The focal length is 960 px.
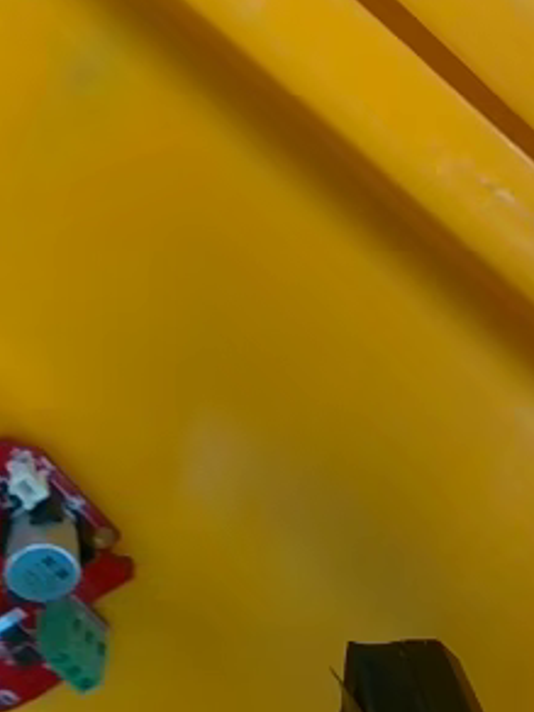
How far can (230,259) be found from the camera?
0.684ft

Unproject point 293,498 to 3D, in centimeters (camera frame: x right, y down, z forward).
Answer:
(0.6, 3.3, 23.5)

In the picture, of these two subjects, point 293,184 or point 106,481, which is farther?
point 106,481

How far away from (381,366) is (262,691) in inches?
3.67

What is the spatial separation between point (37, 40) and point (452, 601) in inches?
6.58

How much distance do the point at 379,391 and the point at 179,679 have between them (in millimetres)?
92

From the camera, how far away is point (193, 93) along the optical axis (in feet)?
0.633

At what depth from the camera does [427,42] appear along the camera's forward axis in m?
0.133

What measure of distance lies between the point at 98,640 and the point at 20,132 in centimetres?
12.2

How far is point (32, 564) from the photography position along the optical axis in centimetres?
20.5

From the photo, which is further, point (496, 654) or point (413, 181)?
point (496, 654)

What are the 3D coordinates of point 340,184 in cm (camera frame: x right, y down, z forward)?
(1.5, -3.7, 20.5)

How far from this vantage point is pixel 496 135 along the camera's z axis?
5.50 inches

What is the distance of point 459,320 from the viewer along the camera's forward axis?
22.1cm

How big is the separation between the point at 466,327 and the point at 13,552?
0.111 metres

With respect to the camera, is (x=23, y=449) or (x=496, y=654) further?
(x=496, y=654)

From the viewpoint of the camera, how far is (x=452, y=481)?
238mm

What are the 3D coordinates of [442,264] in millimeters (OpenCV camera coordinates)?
(38, -20, 215)

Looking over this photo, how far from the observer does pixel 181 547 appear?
0.779 ft

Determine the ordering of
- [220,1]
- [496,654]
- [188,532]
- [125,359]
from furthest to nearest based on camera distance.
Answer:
[496,654] > [188,532] > [125,359] > [220,1]

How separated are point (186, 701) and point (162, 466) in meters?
0.068

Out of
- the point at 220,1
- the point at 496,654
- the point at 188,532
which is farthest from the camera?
the point at 496,654

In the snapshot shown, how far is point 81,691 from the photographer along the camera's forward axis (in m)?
0.230
